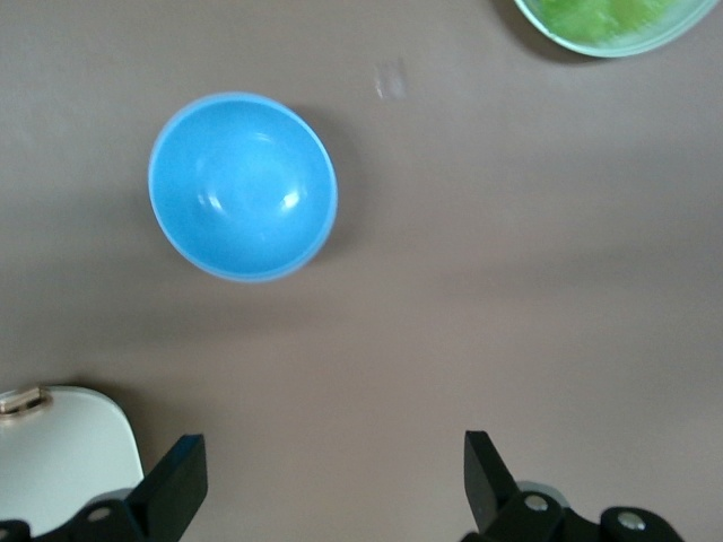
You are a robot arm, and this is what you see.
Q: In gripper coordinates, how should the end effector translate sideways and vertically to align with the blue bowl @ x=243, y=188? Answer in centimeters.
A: left by 9.2 cm / up by 11.8 cm
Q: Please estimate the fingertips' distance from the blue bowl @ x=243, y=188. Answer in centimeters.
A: ~26.0 cm
